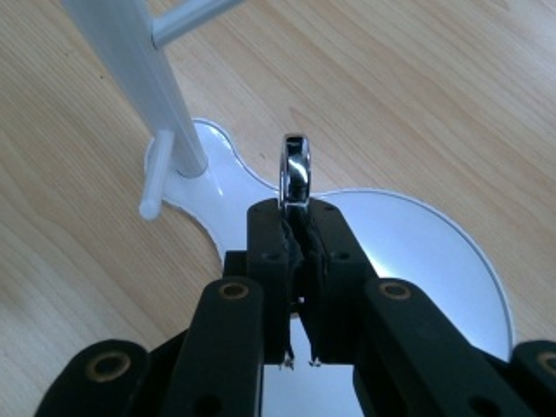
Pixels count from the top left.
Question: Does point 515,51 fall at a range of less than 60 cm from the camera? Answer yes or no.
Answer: Yes.

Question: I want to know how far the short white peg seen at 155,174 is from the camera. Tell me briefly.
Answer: Looks like 14.1 cm.

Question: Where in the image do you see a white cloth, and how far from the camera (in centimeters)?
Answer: I can't see the white cloth here.

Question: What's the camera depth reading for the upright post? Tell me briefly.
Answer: Depth: 11.9 cm.

